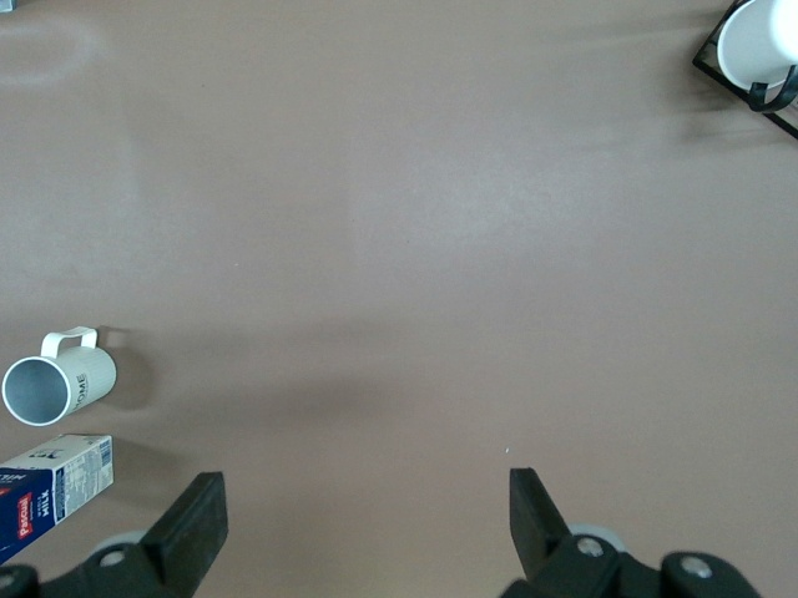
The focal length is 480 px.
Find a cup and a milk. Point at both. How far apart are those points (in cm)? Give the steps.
Cup: pixel (55, 381), depth ~ 59.8 cm
Milk: pixel (50, 492), depth ~ 54.8 cm
Gap in the image plane ~ 12.3 cm
Depth gap = 59.8 - 54.8 = 5.0 cm
Straight-line distance = sqrt(gap in the image plane**2 + depth gap**2) = sqrt(12.3**2 + 5.0**2) = 13.3 cm
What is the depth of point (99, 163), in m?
0.63
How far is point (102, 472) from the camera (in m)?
0.65
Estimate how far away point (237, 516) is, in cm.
67.8
